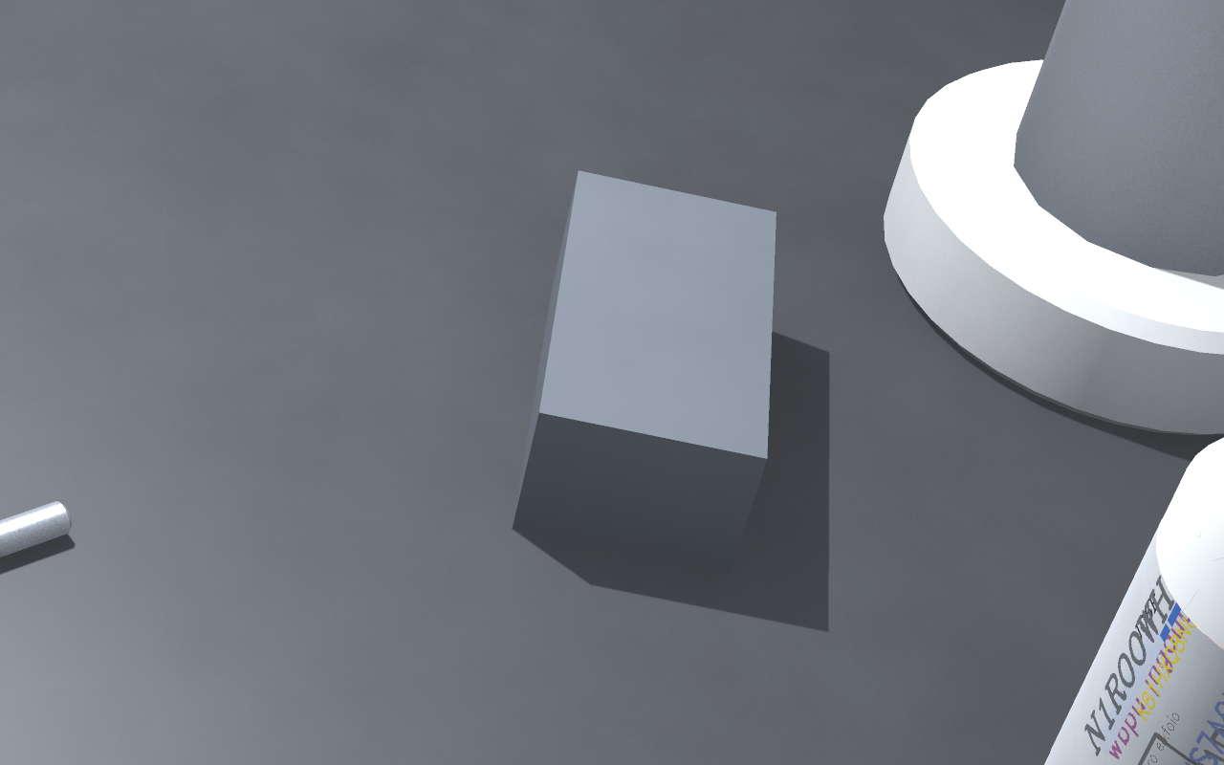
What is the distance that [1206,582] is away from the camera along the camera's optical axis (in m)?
0.41

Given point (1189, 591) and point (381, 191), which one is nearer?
point (1189, 591)

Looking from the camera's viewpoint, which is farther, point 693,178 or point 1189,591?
point 693,178

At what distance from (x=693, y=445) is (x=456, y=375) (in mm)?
83

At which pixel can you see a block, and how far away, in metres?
(653, 375), 0.519 metres

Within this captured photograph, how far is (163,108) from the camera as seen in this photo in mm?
624

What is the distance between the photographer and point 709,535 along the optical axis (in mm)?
520

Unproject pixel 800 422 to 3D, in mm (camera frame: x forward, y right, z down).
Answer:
(574, 48, 10)

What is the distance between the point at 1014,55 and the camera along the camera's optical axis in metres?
0.74

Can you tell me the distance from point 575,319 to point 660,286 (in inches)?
1.08

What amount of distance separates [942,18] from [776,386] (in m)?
0.22

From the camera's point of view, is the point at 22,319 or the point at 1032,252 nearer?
the point at 22,319

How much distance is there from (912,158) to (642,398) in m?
0.15

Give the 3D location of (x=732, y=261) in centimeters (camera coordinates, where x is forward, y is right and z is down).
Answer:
(55.9, 3.0, -3.0)

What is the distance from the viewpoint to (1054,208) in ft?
1.99

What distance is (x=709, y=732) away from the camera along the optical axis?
48.7cm

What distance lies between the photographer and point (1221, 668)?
1.364ft

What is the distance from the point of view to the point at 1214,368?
0.58 metres
